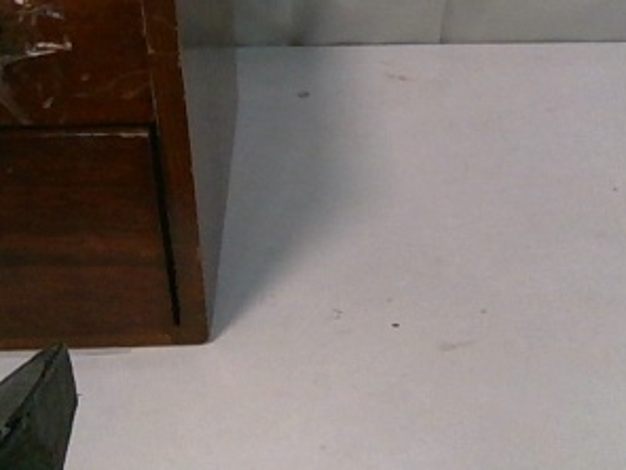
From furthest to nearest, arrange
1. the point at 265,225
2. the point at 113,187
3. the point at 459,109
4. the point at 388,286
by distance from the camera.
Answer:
the point at 459,109
the point at 265,225
the point at 388,286
the point at 113,187

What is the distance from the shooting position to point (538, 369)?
15.11 inches

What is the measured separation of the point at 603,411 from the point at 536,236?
12.9cm

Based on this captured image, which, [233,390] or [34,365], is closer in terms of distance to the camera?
[34,365]

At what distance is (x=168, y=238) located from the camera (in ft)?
1.165

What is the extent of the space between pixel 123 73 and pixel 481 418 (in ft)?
0.667

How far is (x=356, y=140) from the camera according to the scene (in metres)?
0.552

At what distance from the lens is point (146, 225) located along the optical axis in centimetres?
34.9

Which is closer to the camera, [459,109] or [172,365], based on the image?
[172,365]

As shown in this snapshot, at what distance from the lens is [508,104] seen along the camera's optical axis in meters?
0.587

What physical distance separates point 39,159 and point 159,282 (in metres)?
0.075

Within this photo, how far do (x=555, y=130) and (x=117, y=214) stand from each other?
1.083 ft

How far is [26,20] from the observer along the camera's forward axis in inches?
11.69

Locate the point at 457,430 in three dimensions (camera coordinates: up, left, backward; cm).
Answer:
(-8.1, -6.0, -35.6)

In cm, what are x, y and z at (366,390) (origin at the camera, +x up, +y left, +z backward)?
(-6.7, -2.4, -37.4)

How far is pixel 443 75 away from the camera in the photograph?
624 millimetres

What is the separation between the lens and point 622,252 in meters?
0.454

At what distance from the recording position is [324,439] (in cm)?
35.2

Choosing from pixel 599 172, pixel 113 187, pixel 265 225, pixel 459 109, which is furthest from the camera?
pixel 459 109

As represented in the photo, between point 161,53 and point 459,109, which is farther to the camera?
point 459,109

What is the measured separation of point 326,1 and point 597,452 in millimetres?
411

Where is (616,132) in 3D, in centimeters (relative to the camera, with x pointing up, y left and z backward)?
(6.9, -20.4, -55.7)

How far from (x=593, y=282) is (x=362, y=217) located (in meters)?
0.131
